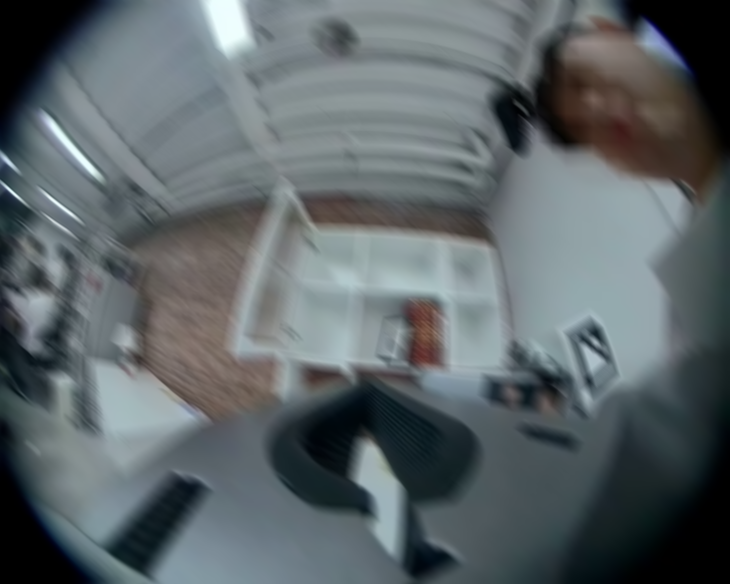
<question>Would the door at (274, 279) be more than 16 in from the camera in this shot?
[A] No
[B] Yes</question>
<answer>B</answer>
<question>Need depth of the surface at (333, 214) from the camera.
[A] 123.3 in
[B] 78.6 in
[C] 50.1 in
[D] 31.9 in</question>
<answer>C</answer>
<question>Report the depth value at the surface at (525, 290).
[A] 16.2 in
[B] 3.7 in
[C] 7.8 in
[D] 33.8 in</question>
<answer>D</answer>
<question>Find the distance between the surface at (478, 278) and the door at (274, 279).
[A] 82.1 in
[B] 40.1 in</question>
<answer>B</answer>
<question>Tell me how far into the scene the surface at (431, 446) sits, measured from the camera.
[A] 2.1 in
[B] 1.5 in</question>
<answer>A</answer>
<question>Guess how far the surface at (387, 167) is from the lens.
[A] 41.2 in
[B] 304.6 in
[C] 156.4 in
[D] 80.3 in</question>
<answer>A</answer>
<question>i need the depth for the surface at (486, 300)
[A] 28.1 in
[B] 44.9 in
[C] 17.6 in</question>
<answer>A</answer>
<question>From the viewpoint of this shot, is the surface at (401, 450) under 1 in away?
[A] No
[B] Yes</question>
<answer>A</answer>
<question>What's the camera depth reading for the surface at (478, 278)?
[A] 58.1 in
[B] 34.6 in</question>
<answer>B</answer>
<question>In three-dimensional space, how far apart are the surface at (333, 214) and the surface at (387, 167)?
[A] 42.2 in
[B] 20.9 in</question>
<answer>B</answer>
